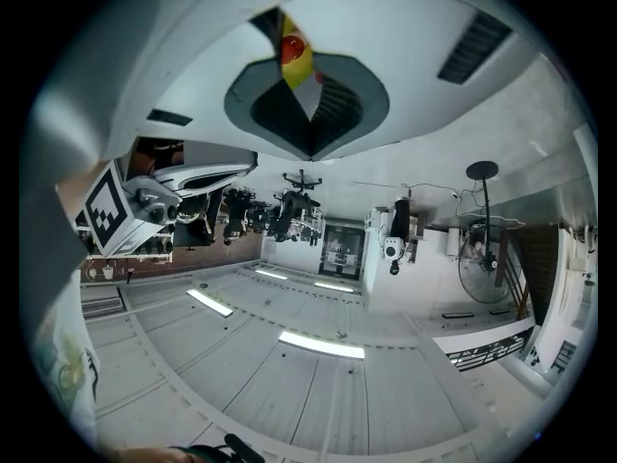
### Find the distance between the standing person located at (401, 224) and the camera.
2.37 metres

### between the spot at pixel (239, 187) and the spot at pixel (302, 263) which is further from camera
the spot at pixel (302, 263)

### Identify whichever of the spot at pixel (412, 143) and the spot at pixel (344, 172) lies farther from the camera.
the spot at pixel (344, 172)

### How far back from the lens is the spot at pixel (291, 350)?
1.83 metres

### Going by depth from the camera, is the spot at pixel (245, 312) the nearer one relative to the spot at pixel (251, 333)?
no

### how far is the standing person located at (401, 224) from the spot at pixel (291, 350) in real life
3.01 metres

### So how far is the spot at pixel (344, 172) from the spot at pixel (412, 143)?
1.05 metres

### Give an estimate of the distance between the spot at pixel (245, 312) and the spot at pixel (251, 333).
0.76 metres

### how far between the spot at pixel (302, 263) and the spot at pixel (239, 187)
3.49 metres

